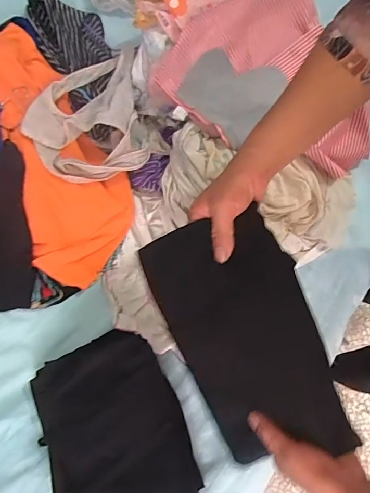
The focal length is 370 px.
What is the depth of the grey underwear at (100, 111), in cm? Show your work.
Opposite edges: (21, 132), (132, 80)
Real span: about 22.7 cm
Span in the image = sqrt((132 - 21)^2 + (132 - 80)^2) = 123 px
Distance from the camera = focal length * real span / span in the image = 370 * 22.7 / 123 = 68.3 cm
